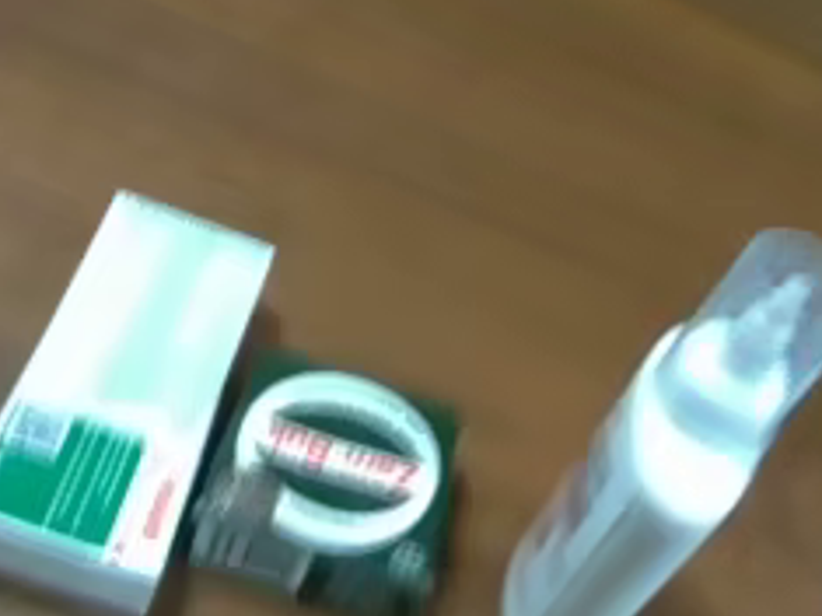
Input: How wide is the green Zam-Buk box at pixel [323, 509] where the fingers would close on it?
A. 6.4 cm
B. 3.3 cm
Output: A
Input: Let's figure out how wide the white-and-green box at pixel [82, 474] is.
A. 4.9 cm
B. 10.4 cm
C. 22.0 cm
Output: A
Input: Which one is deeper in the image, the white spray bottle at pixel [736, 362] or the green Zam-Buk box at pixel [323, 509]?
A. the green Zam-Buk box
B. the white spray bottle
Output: A
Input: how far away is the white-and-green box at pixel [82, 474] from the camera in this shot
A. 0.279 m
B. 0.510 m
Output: A
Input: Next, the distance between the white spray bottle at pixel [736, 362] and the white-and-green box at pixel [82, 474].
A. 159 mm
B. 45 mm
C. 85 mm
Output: A
